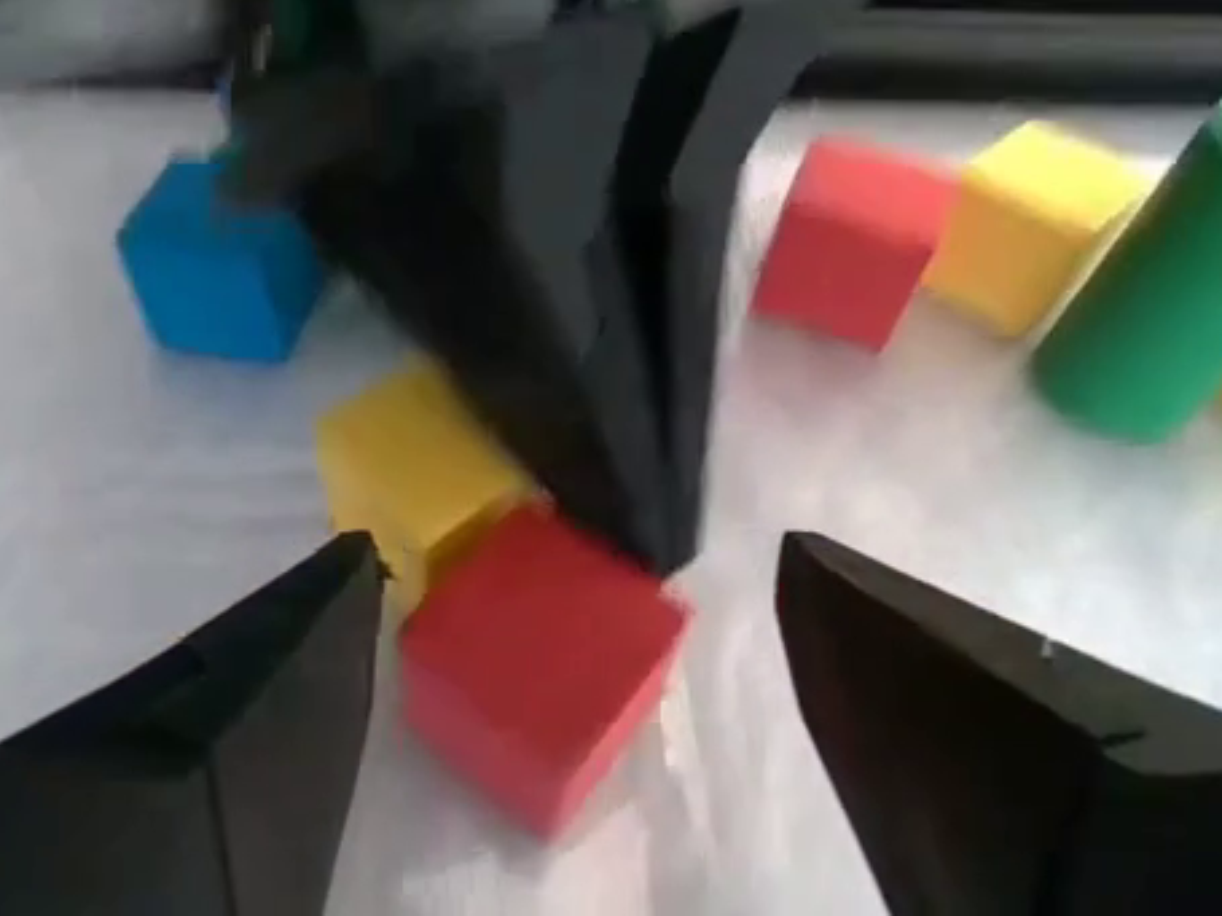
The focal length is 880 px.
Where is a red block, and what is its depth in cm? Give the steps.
Position in the image: (855, 235)
Endpoints: (824, 332), (884, 151)
Span in the image = √((884 − 824)² + (332 − 151)²) = 191 px
True span ≈ 3.9 cm
Distance = focal length × true span / span in the image = 880 × 3.9 / 191 = 18.0 cm
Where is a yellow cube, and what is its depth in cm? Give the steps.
Position in the image: (1054, 189)
Endpoints: (962, 175), (1081, 268)
Span in the image = √((1081 − 962)² + (268 − 175)²) = 151 px
True span ≈ 3.0 cm
Distance = focal length × true span / span in the image = 880 × 3.0 / 151 = 17.5 cm
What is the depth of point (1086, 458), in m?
0.172
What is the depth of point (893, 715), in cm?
8.0
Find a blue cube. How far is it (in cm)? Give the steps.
Position in the image: (224, 267)
Endpoints: (140, 205), (297, 339)
Span in the image = √((297 − 140)² + (339 − 205)²) = 206 px
True span ≈ 3.9 cm
Distance = focal length × true span / span in the image = 880 × 3.9 / 206 = 16.7 cm
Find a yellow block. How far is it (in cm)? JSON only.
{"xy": [420, 476], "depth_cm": 12.2}
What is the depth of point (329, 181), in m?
0.106
